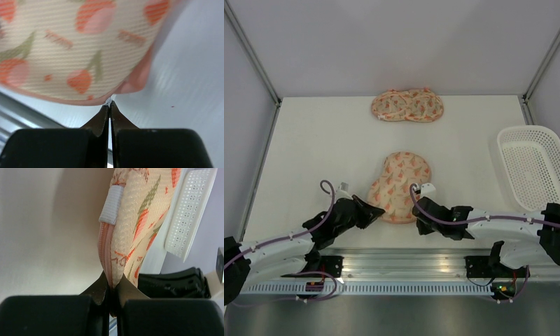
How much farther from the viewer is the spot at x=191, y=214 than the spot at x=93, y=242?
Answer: by 0.295 m
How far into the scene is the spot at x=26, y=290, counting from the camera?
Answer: The camera is 0.140 m from the spot at x=26, y=290.
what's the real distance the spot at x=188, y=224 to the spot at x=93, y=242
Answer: Best guess: 0.420 m.
